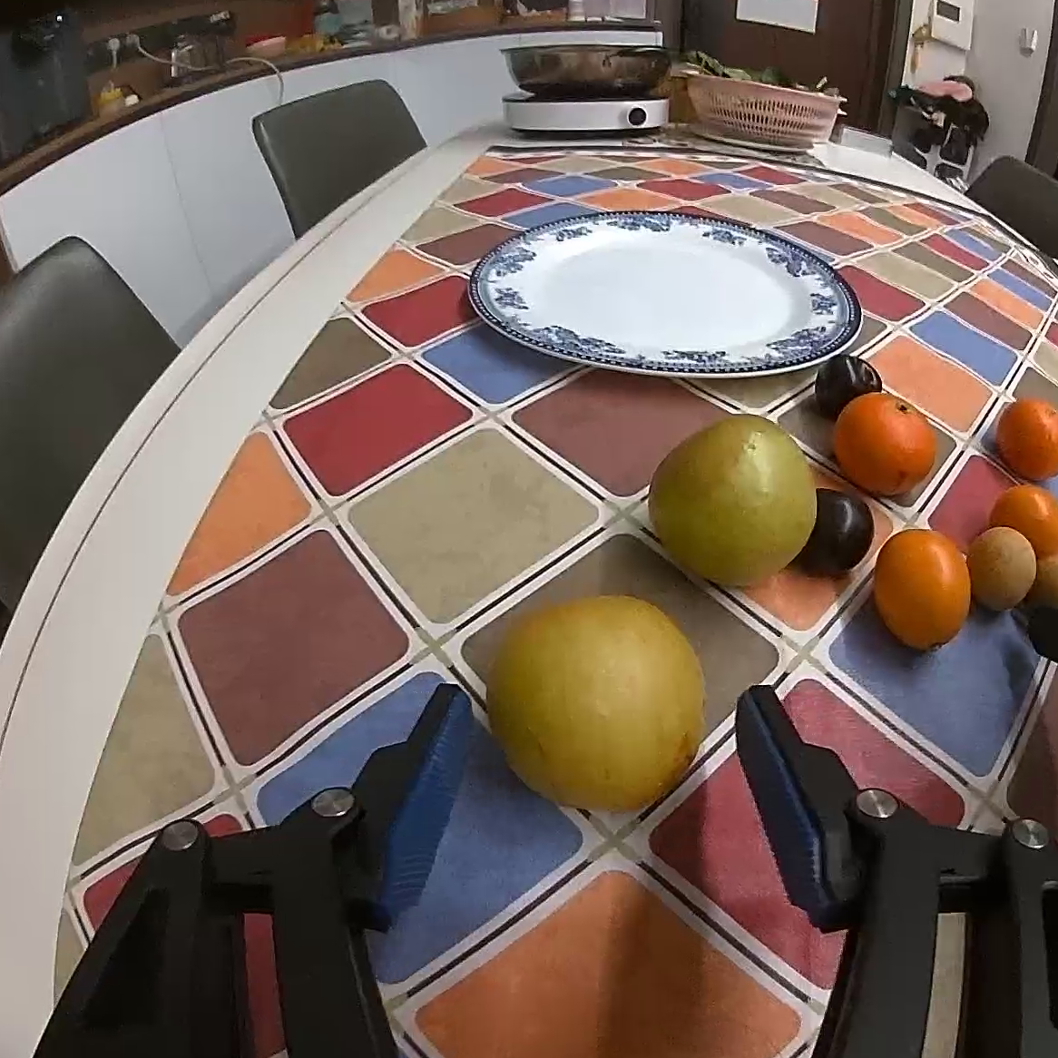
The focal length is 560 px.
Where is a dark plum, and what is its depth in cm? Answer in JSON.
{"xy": [835, 533], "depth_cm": 16.0}
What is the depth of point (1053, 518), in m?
0.16
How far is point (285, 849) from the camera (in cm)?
6.2
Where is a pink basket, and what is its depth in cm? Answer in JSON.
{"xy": [760, 108], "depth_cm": 54.1}
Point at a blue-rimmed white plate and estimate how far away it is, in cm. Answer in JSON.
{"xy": [520, 315], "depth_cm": 25.3}
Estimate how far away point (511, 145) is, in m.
0.59
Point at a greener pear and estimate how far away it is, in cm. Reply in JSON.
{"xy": [733, 501], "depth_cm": 13.9}
